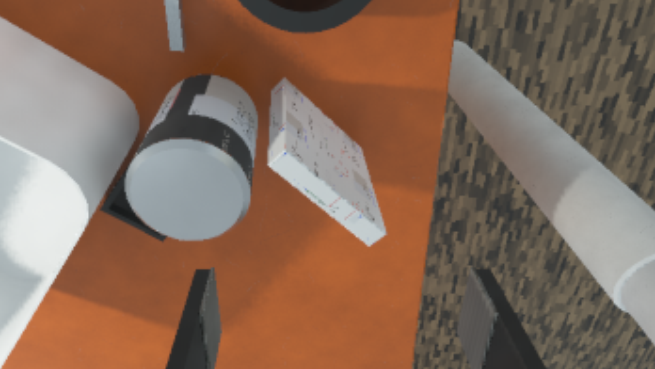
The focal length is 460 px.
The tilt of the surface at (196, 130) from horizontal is 89 deg.
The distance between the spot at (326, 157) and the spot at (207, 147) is 0.080 metres.
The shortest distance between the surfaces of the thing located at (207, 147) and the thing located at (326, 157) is 0.016 metres.
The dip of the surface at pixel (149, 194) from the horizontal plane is 0 deg.
